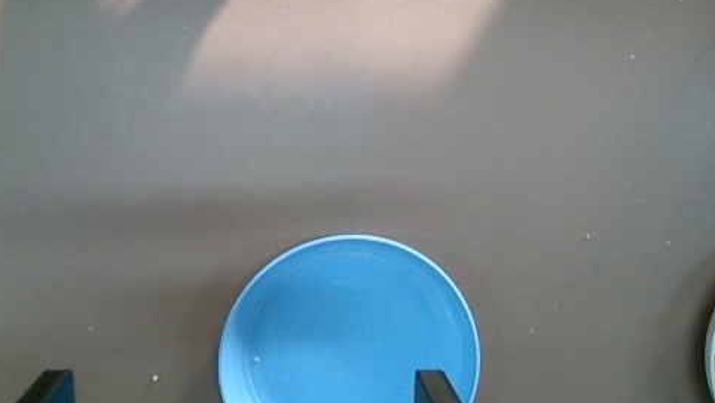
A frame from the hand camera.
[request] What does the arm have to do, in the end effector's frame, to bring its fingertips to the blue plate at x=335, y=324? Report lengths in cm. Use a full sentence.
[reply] The TCP reaches the blue plate at x=335, y=324 after a tool-frame translation of 5.1 centimeters to the right, 8.8 centimeters down and 27.9 centimeters forward.
